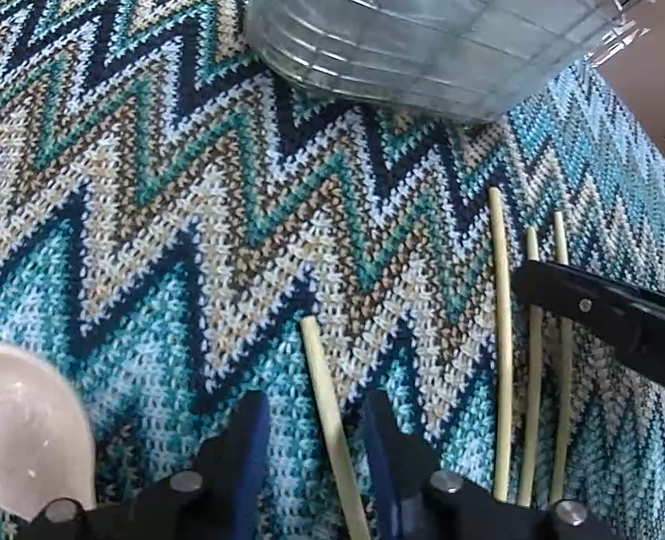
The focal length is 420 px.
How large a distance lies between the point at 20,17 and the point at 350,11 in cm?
14.7

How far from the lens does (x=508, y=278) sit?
173 millimetres

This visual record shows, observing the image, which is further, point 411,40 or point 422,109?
point 422,109

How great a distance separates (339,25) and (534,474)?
197mm

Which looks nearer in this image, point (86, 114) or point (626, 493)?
point (86, 114)

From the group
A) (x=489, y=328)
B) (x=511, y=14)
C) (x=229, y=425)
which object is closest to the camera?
(x=229, y=425)

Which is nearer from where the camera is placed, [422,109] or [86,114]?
[86,114]

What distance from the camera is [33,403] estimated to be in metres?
0.081

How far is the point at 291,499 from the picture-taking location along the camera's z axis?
0.118 meters

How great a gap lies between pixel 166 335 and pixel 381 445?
7.1cm

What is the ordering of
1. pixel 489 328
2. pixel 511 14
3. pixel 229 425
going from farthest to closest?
1. pixel 489 328
2. pixel 511 14
3. pixel 229 425

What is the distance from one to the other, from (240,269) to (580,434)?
0.585 ft

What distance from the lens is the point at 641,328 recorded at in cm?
10.1

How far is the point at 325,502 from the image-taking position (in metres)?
0.121

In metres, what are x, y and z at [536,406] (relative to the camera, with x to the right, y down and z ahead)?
(0.089, 0.058, 0.161)

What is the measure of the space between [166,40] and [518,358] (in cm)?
20.2

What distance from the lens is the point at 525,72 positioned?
6.06 inches

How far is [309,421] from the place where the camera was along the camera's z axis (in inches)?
5.04

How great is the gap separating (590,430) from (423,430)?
4.24 inches

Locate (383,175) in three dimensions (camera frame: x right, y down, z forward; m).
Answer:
(0.020, -0.038, 0.166)

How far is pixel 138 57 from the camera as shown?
0.140m

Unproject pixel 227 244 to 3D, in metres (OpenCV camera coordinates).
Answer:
(-0.034, -0.008, 0.134)

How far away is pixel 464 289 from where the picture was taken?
0.166 meters
